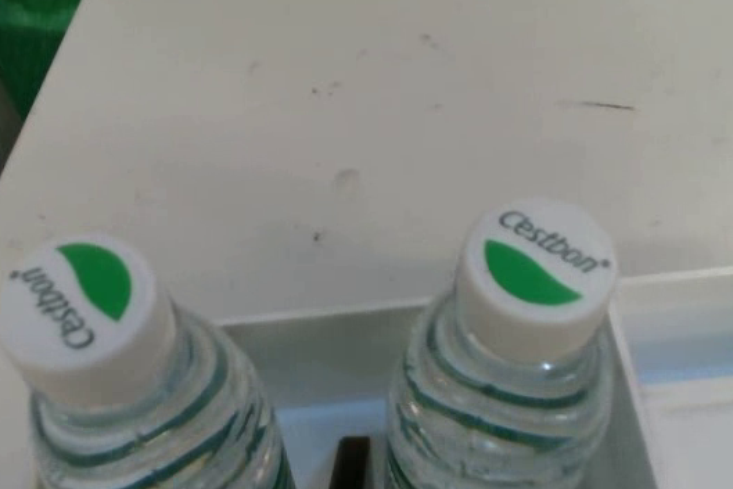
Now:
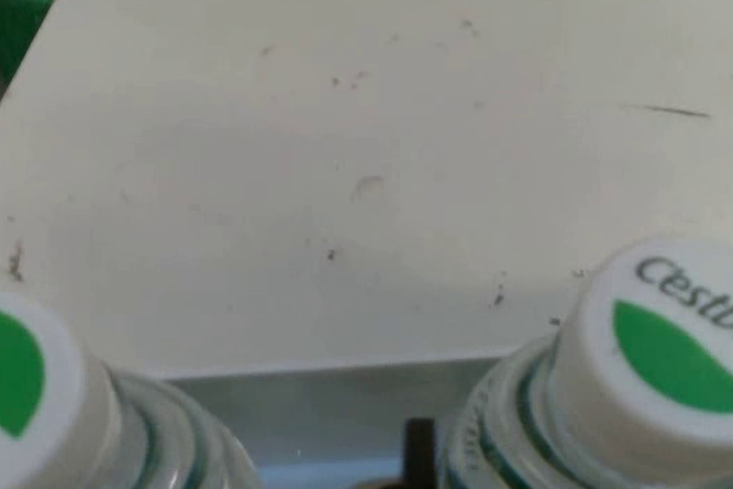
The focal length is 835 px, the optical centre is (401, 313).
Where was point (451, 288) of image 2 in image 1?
[417, 262]
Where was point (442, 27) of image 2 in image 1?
[404, 40]
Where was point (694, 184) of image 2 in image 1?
[622, 167]
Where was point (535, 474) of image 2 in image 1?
[455, 357]
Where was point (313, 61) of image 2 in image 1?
[294, 74]
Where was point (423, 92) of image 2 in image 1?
[389, 97]
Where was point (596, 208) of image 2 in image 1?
[539, 190]
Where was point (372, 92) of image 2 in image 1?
[345, 99]
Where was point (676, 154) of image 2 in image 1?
[607, 142]
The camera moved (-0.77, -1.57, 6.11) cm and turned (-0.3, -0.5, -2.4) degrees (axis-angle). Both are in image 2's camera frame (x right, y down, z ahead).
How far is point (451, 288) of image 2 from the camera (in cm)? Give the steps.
In image 1: (417, 262)
Lens distortion: small
Without the rotation = (417, 262) rotated by (0.3, 0.5, 2.4) degrees = (427, 258)
Shift in y = 258 − 288 = -30 px
Pixels from centre = 258 − 313 = -55 px
Depth = (focal length × move down − pixels from centre × move ahead) ÷ shift = (835 × (-1.57) − (-55) × 6.11) ÷ (-30) = (-1310.95 − (-336.05)) ÷ (-30) = -974.9 ÷ (-30) = 32.5 cm
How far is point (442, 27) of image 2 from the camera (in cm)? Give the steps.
In image 1: (404, 40)
Lens distortion: small
Without the rotation = (404, 40) rotated by (0.3, 0.5, 2.4) degrees = (423, 36)
Shift in x = 423 − 442 = -19 px
Pixels from centre = 423 − 401 = 22 px
Depth = (focal length × move right − pixels from centre × move ahead) ÷ shift = (835 × (-0.77) − 22 × 6.11) ÷ (-19) = (-642.95 − 134.42) ÷ (-19) = -777.37 ÷ (-19) = 40.9 cm
